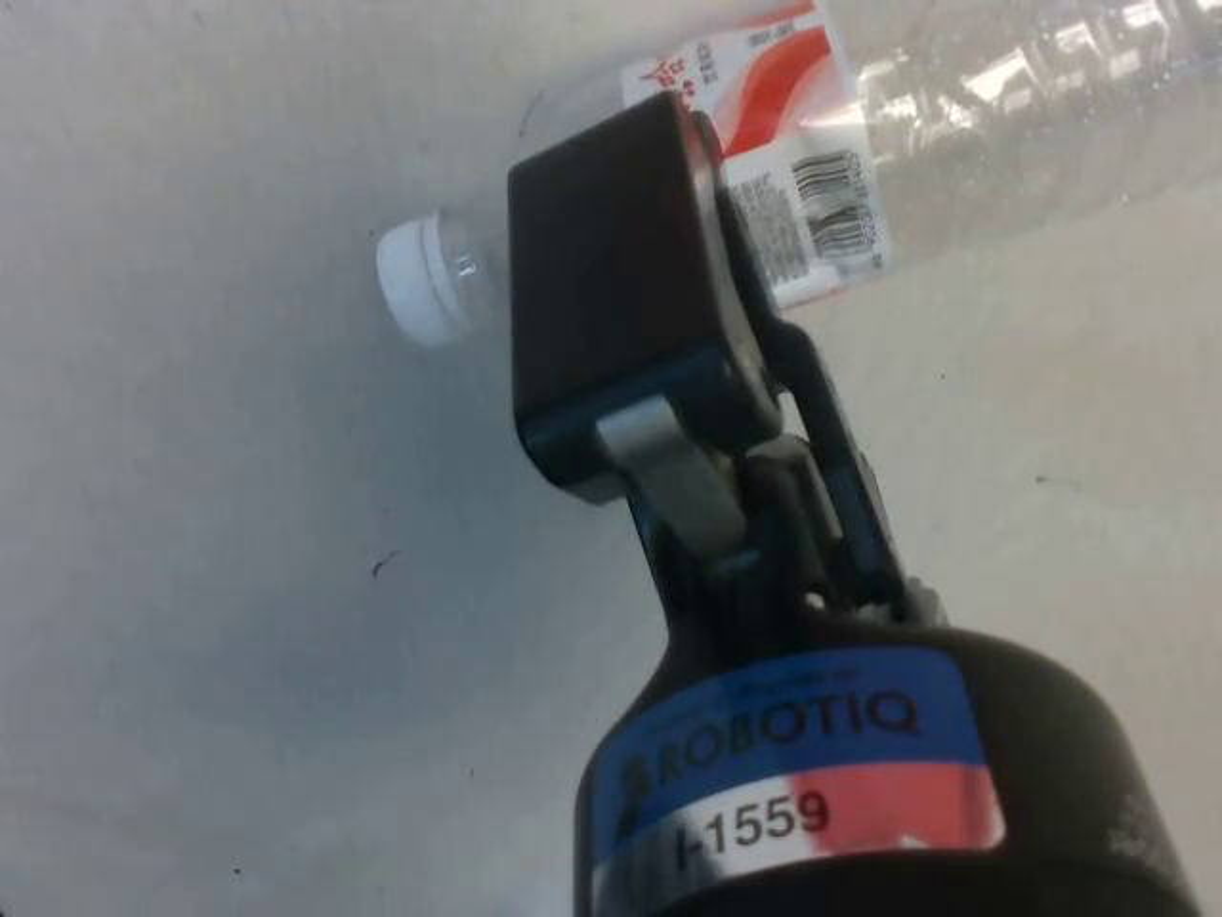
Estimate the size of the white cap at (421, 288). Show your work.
Physical span ≈ 3.1 cm
Endpoints: (404, 224), (438, 346)
Span in the image = √((438 − 404)² + (346 − 224)²) = 127 px
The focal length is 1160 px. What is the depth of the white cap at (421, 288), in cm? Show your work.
Distance from the camera = focal length × physical span / span in the image = 1160 × 3.1 / 127 = 28.3 cm
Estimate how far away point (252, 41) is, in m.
0.287
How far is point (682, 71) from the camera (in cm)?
25.9
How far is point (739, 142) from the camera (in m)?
0.247
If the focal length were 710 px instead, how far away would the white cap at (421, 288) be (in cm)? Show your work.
Distance from the camera = focal length × physical span / span in the image = 710 × 3.1 / 127 = 17.3 cm
